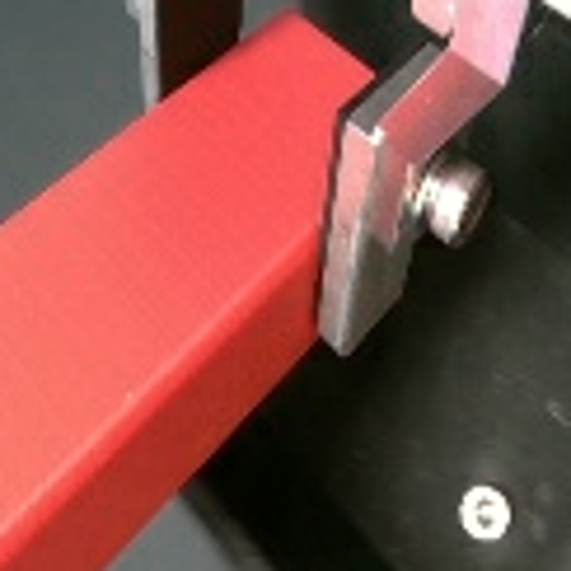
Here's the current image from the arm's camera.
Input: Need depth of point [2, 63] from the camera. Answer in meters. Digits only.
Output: 0.279
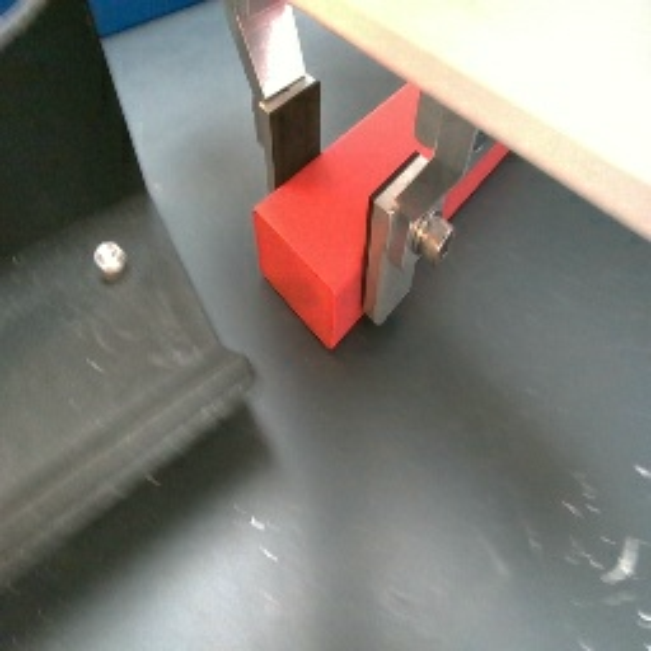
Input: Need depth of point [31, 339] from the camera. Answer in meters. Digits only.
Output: 0.133
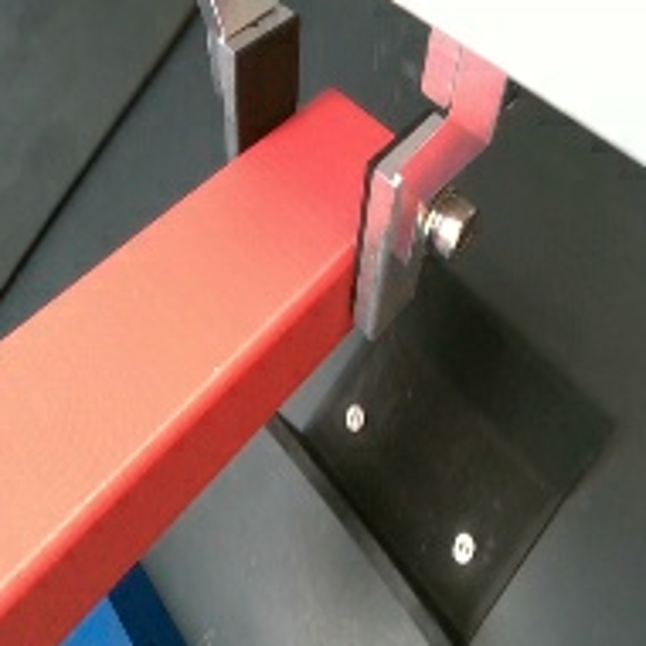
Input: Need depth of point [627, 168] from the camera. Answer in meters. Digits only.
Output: 0.305
